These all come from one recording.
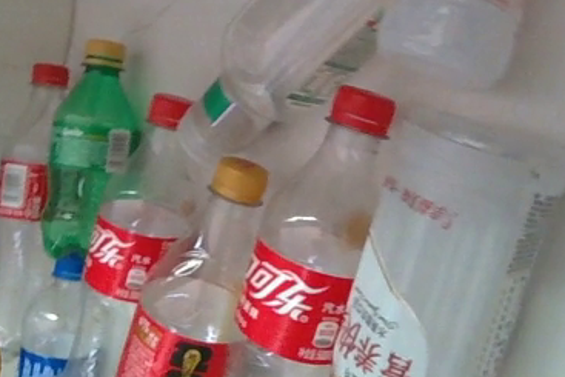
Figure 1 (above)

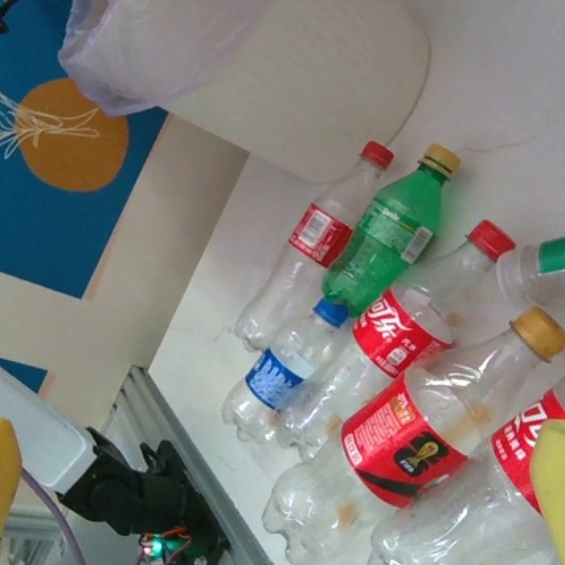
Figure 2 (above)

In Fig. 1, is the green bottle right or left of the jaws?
Left.
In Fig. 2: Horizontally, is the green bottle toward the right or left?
Right.
